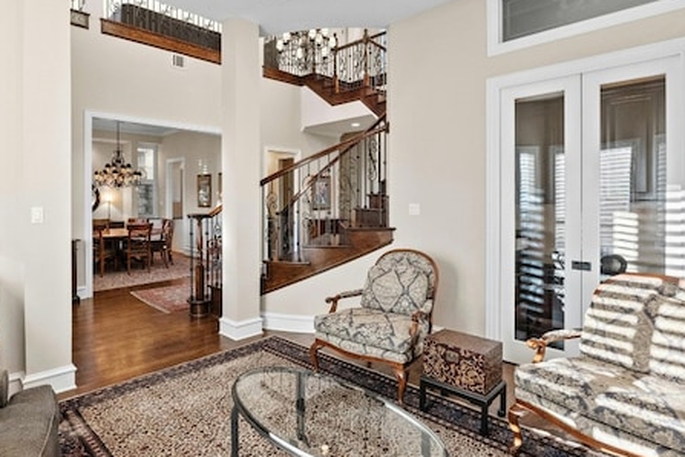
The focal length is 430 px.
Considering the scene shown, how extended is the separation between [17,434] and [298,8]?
3934 millimetres

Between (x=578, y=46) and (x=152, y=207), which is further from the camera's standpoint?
(x=152, y=207)

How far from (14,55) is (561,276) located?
14.5 ft

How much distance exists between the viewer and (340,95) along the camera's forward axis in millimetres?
7512

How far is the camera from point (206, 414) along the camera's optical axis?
2792 mm

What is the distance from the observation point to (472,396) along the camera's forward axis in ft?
8.98

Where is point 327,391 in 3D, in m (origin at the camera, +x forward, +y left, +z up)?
(2.33, 0.09, -0.84)

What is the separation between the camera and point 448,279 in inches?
165

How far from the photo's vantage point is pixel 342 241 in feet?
15.8

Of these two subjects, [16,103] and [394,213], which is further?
[394,213]

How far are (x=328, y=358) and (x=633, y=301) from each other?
2.25 meters

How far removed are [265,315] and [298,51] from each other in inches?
215

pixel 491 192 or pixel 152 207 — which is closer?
pixel 491 192

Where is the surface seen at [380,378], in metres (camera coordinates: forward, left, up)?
(3.48, -0.28, -1.14)

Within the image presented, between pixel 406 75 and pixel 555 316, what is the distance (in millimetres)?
2569

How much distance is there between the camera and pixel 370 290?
3856 mm

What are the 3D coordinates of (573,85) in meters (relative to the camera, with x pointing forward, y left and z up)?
(3.34, -1.73, 1.09)

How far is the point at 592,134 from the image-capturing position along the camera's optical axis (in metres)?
3.29

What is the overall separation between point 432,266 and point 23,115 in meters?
3.29

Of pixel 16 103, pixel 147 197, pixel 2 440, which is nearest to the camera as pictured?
pixel 2 440

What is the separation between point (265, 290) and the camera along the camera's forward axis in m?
4.77

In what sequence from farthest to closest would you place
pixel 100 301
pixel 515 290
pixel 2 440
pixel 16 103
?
pixel 100 301, pixel 515 290, pixel 16 103, pixel 2 440

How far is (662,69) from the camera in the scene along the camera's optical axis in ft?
9.84
